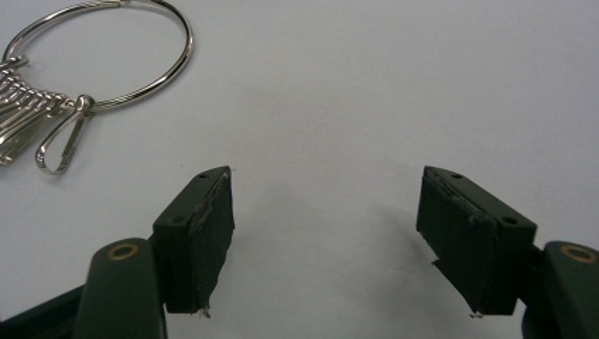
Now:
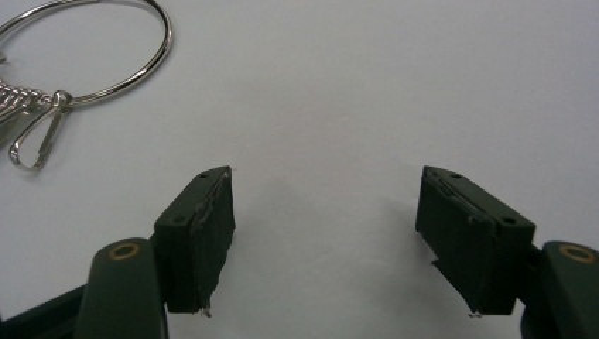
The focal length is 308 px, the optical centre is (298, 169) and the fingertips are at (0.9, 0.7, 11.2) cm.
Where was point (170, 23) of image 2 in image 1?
[191, 30]
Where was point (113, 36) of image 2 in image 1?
[134, 41]
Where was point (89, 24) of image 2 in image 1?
[110, 29]
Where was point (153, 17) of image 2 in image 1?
[174, 24]
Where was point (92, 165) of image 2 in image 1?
[115, 170]
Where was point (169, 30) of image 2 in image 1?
[190, 37]
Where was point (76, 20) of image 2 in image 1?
[98, 24]
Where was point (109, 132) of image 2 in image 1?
[131, 137]
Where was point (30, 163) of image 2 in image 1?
[54, 166]
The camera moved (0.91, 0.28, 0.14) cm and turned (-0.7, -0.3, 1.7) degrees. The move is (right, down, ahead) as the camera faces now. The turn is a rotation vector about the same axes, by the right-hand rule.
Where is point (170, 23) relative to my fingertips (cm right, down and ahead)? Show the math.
Match in image 1: (191, 30)
Lens distortion: small
Without the rotation = (191, 30) rotated by (0.7, 0.3, -1.7) degrees = (188, 29)
Disparity in x = 188 − 170 = 18 px
Pixels from centre = 188 − 298 = -110 px
Depth = (focal length × move right − pixels from centre × move ahead) / disparity = (308 × 0.91 − (-110) × 0.14) / 18 = (280.28 − (-15.4)) / 18 = 295.68 / 18 = 16.4 cm
Right of the camera = (x − centre x) × depth / focal length = (170 − 298) × 16.4 / 308 = -6.8 cm
Down from the camera = (y − centre y) × depth / focal length = (23 − 169) × 16.4 / 308 = -7.8 cm
Offset = (right, down, depth) − fingertips = (-6.8, -7.8, 16.4) − (0.9, 0.7, 11.2) = (-7.7, -8.5, 5.2) cm
Between the fingers? no
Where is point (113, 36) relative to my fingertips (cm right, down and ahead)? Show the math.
Match in image 1: (134, 41)
Lens distortion: small
Without the rotation = (134, 41) rotated by (0.7, 0.3, -1.7) degrees = (131, 42)
Disparity in x = 131 − 113 = 18 px
Pixels from centre = 131 − 298 = -167 px
Depth = (focal length × move right − pixels from centre × move ahead) / disparity = (308 × 0.91 − (-167) × 0.14) / 18 = (280.28 − (-23.38)) / 18 = 303.66 / 18 = 16.9 cm
Right of the camera = (x − centre x) × depth / focal length = (113 − 298) × 16.9 / 308 = -10.2 cm
Down from the camera = (y − centre y) × depth / focal length = (36 − 169) × 16.9 / 308 = -7.3 cm
Offset = (right, down, depth) − fingertips = (-10.2, -7.3, 16.9) − (0.9, 0.7, 11.2) = (-11.1, -8.0, 5.7) cm
Between the fingers? no
